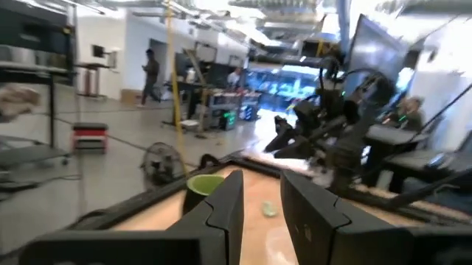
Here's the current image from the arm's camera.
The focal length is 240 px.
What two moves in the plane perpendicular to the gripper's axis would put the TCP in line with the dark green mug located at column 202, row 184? left 7.7 centimeters, down 18.1 centimeters
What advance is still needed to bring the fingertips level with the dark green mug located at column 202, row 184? 28.7 centimeters
